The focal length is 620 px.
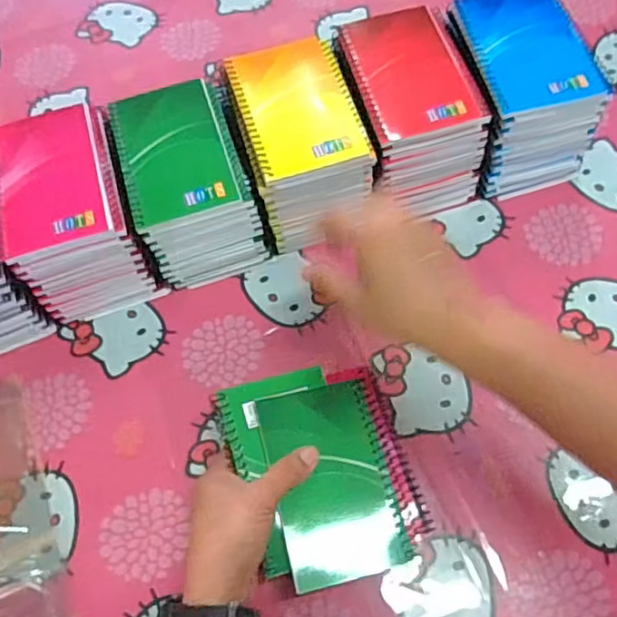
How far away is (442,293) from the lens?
1.160 feet

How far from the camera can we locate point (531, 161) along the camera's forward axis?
21.13 inches

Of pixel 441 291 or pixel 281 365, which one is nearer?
pixel 441 291

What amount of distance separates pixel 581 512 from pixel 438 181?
0.28 meters

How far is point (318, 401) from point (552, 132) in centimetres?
29.0

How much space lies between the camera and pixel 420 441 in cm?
48.2

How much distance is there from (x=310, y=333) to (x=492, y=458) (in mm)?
175

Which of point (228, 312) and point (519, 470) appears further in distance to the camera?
point (228, 312)

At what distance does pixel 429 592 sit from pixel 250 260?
0.30 m

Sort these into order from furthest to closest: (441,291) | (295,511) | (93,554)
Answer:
(93,554) > (295,511) > (441,291)

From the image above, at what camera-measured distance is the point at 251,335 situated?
0.53m

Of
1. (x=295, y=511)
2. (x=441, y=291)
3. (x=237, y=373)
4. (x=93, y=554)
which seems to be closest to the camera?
(x=441, y=291)

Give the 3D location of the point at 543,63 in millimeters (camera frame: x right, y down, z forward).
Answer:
(186, -193, 489)

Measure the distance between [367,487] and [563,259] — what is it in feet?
0.90

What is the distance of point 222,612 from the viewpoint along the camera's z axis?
361mm

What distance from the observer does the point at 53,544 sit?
0.46 m

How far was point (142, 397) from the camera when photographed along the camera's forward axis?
0.51m

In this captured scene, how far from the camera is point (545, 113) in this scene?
1.590 feet

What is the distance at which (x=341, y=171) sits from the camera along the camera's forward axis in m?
0.47

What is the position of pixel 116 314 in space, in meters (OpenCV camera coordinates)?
(-0.168, 0.005, 0.542)

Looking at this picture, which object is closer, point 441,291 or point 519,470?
point 441,291

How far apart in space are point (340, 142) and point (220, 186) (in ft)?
0.32

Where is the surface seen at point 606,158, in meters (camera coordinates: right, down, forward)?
(0.283, -0.142, 0.589)
